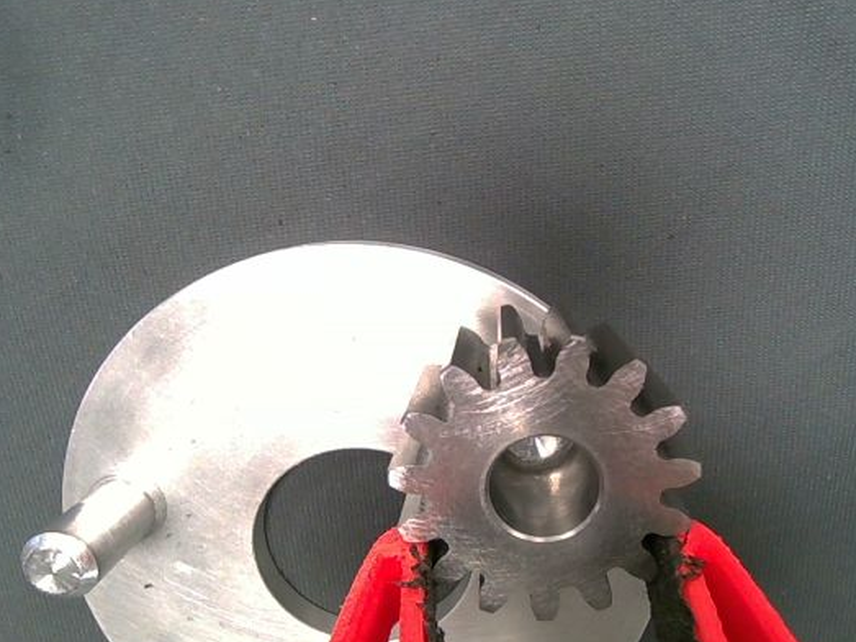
The segment joining the bare pin and the disc has a length of 3 centimetres.
